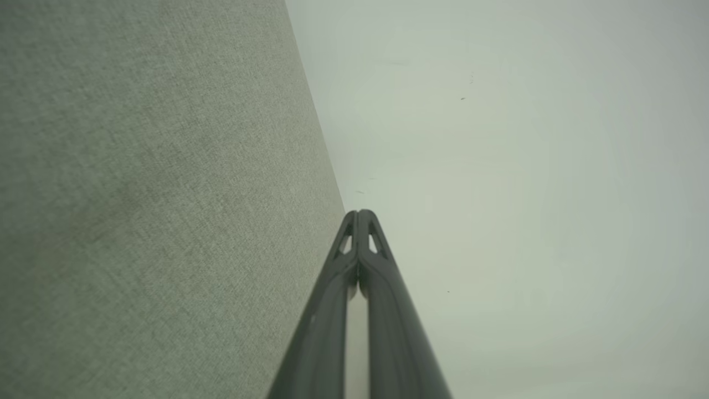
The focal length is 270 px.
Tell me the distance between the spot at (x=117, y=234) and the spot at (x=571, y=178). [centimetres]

approx. 64.7 cm

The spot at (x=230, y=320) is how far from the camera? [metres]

approx. 0.190 m

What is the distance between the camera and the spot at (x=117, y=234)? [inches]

approx. 4.9 in

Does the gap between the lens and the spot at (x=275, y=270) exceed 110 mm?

yep

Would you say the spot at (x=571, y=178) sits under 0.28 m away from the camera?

nope

